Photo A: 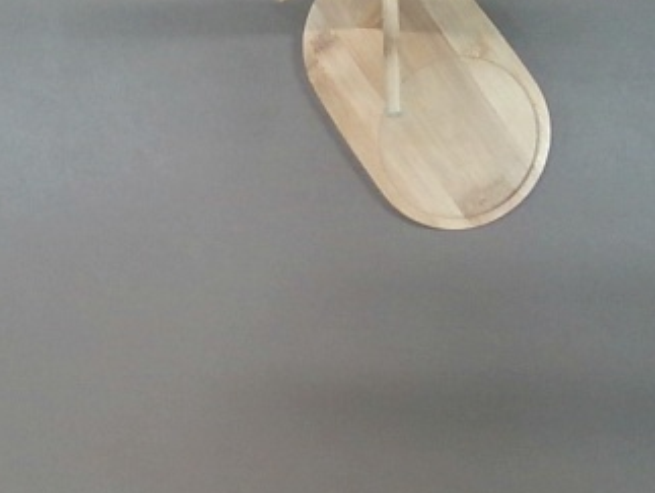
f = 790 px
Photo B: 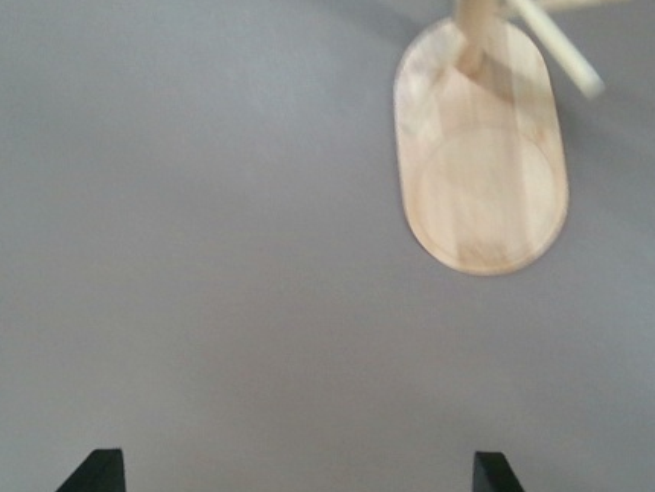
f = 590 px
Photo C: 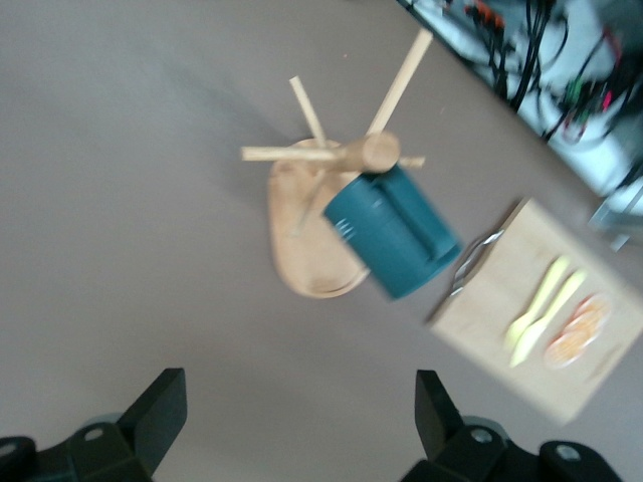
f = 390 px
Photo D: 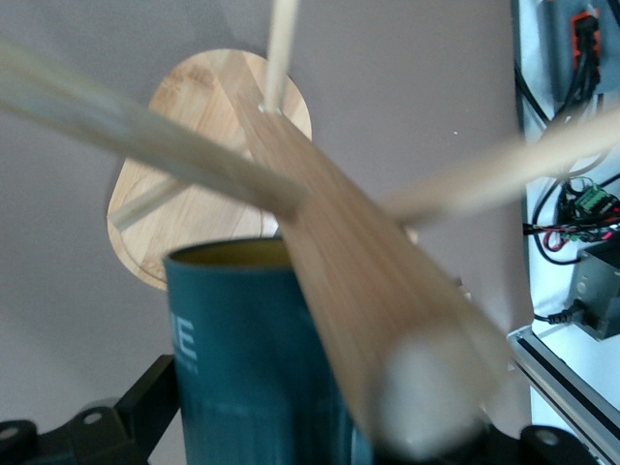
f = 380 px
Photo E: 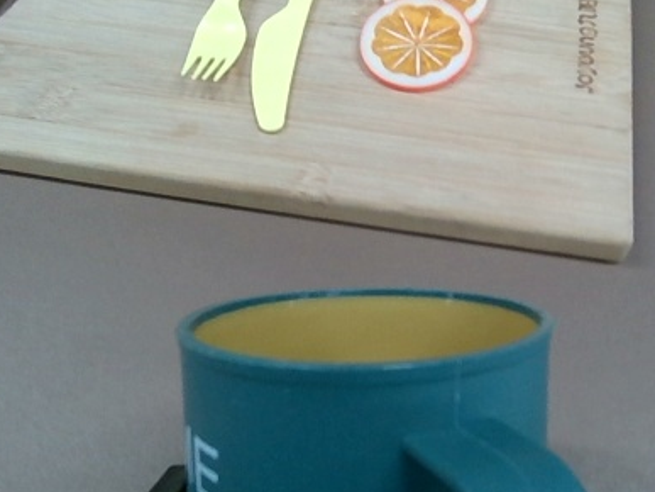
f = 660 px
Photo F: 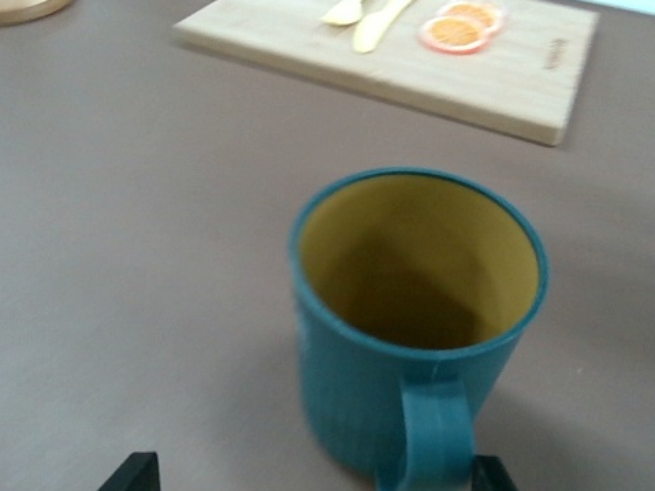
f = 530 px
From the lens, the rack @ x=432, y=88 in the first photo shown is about 62 cm away.
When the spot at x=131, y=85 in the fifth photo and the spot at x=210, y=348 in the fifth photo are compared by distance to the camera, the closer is the spot at x=210, y=348 in the fifth photo.
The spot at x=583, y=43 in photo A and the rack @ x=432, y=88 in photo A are 12 cm apart.
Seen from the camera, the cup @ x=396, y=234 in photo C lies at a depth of 29 cm.
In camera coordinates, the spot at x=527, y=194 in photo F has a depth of 34 cm.
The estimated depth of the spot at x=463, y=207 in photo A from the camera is 63 cm.
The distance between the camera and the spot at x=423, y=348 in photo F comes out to 24 cm.
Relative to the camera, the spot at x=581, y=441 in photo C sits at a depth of 70 cm.
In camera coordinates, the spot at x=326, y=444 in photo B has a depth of 56 cm.
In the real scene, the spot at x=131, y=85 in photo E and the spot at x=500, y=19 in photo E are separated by 19 cm, point to point.
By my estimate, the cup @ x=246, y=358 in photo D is 10 cm from the camera.
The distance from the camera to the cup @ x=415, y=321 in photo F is 23 cm.
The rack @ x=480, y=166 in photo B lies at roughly 51 cm from the camera.
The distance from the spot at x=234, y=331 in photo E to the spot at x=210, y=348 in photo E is 4 cm.
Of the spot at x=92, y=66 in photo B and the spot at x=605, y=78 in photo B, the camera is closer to the spot at x=605, y=78 in photo B.
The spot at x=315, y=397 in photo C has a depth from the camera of 59 cm.
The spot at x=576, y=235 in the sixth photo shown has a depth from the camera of 32 cm.
